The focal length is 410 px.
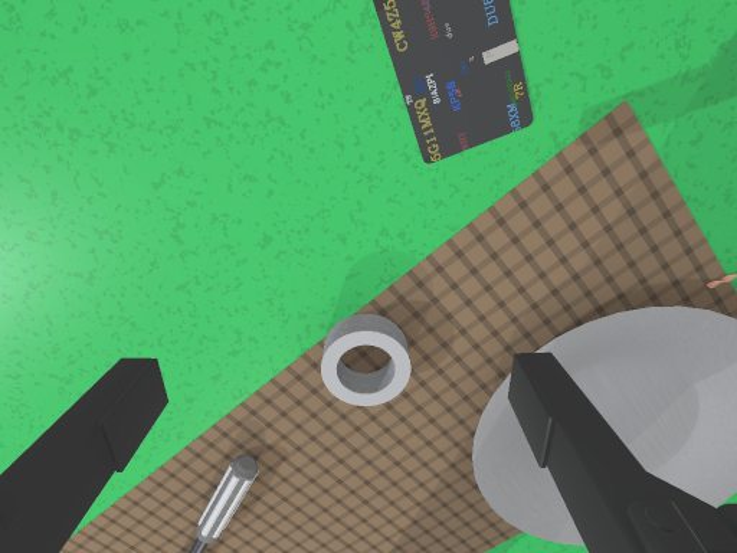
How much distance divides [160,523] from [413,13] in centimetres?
35.5

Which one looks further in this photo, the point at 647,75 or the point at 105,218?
the point at 105,218

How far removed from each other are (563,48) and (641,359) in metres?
0.18

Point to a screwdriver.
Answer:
[225, 501]

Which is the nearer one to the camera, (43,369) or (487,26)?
(487,26)

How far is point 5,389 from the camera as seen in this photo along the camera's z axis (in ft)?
0.81

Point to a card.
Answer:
[457,71]

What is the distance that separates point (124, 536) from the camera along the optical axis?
0.982 ft

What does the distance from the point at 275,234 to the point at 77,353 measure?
0.14 meters

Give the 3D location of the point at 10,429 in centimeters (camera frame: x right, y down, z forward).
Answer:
(-22.6, 9.7, 26.1)

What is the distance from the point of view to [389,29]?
6.98 inches

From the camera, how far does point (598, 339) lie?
8.82 inches

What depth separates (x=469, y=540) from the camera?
30.6cm

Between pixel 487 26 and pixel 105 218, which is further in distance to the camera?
pixel 105 218

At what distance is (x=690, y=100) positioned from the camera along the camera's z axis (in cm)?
19.1

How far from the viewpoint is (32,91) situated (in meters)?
0.19

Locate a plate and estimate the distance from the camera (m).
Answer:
(642, 396), 0.252 m

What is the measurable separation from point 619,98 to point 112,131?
236 mm

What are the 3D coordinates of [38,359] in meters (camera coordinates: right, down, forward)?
(-0.193, 0.048, 0.240)

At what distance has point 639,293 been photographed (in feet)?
0.75
